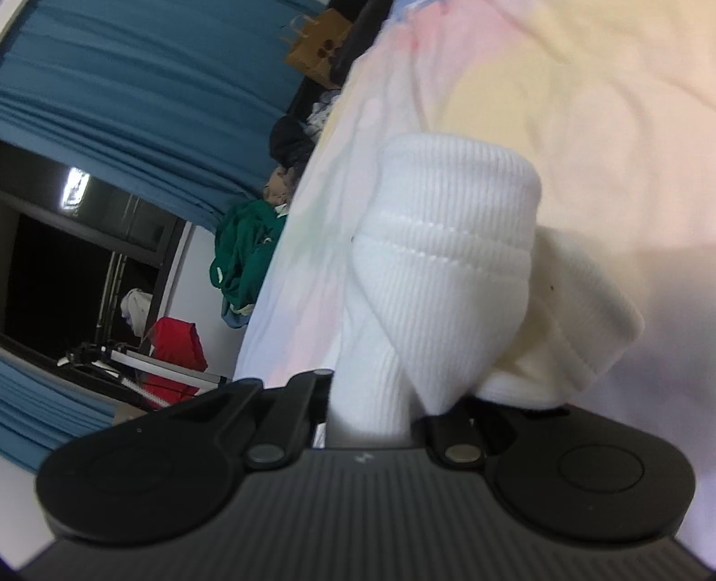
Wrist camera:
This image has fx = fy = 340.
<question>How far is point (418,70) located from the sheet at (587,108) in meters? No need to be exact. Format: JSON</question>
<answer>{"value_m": 0.24}</answer>
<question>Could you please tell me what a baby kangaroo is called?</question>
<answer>A baby kangaroo is called a joey.</answer>
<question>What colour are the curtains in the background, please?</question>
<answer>Blue.</answer>
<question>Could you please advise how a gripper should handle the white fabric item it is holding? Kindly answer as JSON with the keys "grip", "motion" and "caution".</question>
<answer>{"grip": "gentle but firm pinch on a fold of the fabric", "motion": "lift slowly and smoothly", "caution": "avoid tugging hard, which could stretch the knit"}</answer>
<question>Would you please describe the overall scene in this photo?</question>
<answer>A black gripper is holding a piece of white ribbed fabric over a surface covered with a pastel, multicoloured sheet. In the background there are blue curtains, a dark window-like opening, a brown paper bag and some scattered cloth items, including a green one and a red one. The view is tilted, so the room appears at an angle.</answer>
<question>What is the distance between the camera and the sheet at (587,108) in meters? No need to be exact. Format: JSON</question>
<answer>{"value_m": 0.16}</answer>
